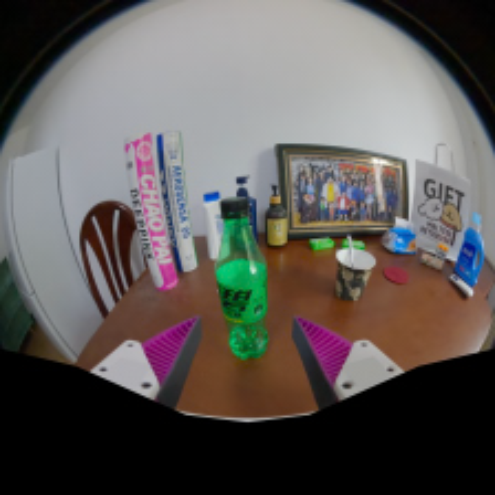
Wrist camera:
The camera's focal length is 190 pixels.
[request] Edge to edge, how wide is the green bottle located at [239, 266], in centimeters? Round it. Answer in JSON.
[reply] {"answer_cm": 6}
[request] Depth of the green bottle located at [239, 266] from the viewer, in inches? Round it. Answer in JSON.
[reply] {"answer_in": 8}
